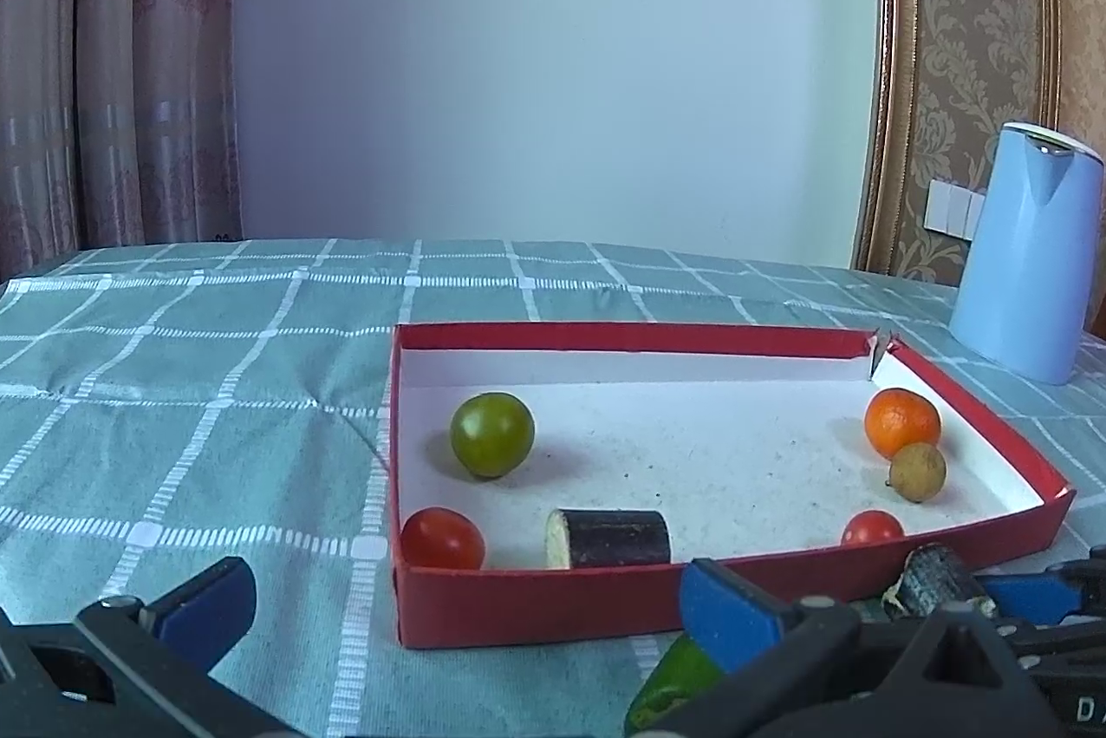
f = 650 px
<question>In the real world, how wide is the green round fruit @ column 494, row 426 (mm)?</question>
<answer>35 millimetres</answer>
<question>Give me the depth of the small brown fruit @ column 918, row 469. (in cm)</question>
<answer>24.8 centimetres</answer>
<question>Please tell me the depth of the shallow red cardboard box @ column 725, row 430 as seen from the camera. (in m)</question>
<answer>0.309 metres</answer>
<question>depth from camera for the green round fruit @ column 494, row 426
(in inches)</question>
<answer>10.1 inches</answer>
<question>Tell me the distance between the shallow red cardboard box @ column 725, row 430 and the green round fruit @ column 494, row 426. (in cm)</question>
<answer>13.1 centimetres</answer>
